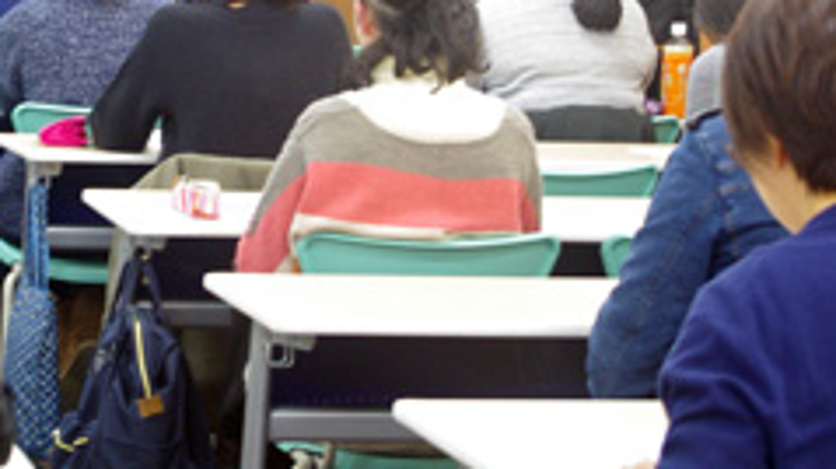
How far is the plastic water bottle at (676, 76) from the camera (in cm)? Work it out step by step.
Endpoints: (681, 23), (675, 118)
True size ~ 25.9 cm
Size in pixels = sqrt((681 - 675)**2 + (118 - 23)**2) = 95 px
Focal length ~ 1880 px
Distance = focal length * true size / size in pixels = 1880 * 25.9 / 95 = 512.5 cm
